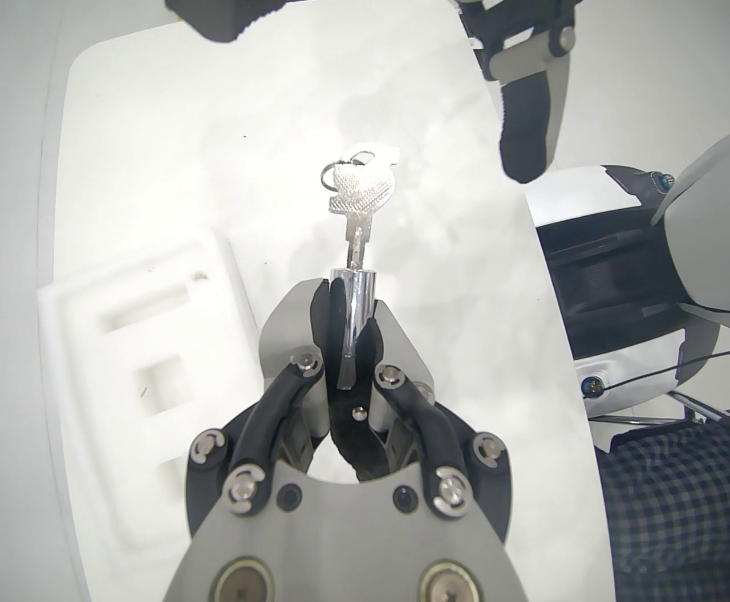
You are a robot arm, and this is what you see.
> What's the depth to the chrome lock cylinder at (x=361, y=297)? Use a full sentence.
The chrome lock cylinder at (x=361, y=297) sits 10.5 cm from the camera.
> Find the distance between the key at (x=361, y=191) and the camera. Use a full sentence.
Judging by eye, the key at (x=361, y=191) is 10.3 cm from the camera.
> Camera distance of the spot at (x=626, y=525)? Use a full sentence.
The spot at (x=626, y=525) sits 33.4 cm from the camera.
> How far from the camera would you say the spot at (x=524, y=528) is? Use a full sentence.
Looking through the camera, the spot at (x=524, y=528) is about 28.4 cm away.
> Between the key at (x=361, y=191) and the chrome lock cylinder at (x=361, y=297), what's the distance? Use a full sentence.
The key at (x=361, y=191) and the chrome lock cylinder at (x=361, y=297) sit about 4.0 cm from each other.
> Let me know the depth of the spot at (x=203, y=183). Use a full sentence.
The spot at (x=203, y=183) is at a depth of 33.6 cm.
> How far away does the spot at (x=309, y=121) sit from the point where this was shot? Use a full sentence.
Measured from the camera, the spot at (x=309, y=121) is 35.3 cm away.
